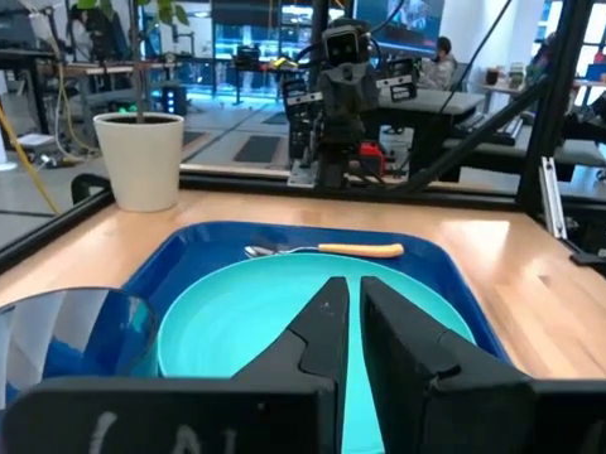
Input: What distance along the pointing axis separates the jaws from the tray near (202, 247)?
Output: Something like 15.6 inches.
Input: Does the orange handle near (388, 251) lie left or right of the jaws?
Output: Right.
Input: Report the depth value at the orange handle near (388, 251).
Output: Around 21.2 inches.
Input: Which direction, left or right, aligns the end effector with the tray near (202, 247)?
Output: That's left.
